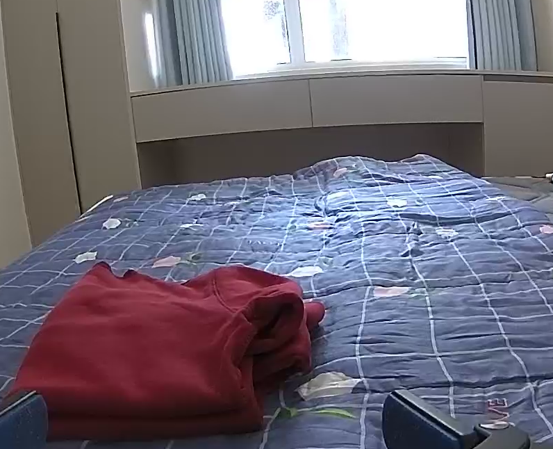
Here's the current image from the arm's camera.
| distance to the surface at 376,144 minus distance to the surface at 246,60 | -0.41 m. |
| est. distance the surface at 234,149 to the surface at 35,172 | 0.87 m. |
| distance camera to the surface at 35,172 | 2.06 m. |
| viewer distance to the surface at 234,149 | 2.21 m. |
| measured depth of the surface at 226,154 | 2.23 m. |
